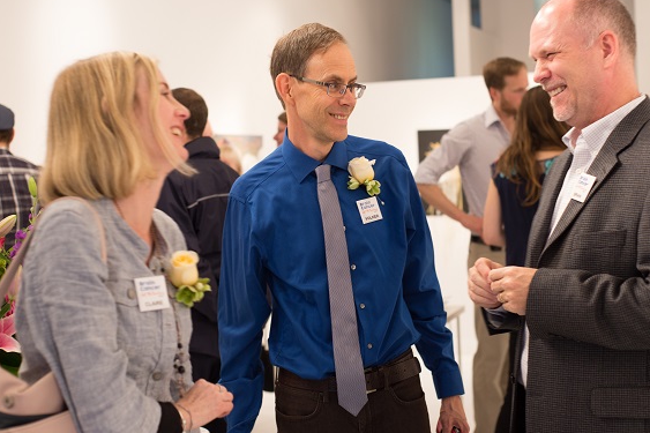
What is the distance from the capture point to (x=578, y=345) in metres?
2.12

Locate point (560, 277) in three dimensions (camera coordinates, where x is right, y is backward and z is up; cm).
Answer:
(52, -207, -13)

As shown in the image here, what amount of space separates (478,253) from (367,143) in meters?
2.73

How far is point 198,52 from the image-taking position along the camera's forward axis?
8.12 m

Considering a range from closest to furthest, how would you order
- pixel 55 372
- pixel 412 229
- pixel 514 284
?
pixel 55 372 → pixel 514 284 → pixel 412 229

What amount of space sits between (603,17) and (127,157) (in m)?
1.18

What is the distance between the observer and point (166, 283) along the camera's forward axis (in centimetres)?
185

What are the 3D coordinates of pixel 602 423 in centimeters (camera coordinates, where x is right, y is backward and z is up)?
(61, -209, -46)

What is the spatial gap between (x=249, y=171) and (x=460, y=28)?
998 cm

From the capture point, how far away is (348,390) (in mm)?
2335

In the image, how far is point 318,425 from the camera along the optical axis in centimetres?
236

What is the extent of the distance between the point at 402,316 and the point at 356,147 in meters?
0.47

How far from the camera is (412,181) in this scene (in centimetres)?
263

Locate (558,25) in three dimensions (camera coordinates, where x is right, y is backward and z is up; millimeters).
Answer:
(556, -2240, 454)

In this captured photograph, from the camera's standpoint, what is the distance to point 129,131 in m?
1.75

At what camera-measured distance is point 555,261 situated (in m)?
2.17

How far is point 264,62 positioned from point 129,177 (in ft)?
26.0

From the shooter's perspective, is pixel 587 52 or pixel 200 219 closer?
pixel 587 52

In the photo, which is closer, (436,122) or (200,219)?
(200,219)

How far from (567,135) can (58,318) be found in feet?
4.56

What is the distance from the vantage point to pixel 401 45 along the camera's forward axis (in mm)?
13499

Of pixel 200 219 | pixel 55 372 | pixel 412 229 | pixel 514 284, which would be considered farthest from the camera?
pixel 200 219

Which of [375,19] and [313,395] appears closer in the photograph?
[313,395]
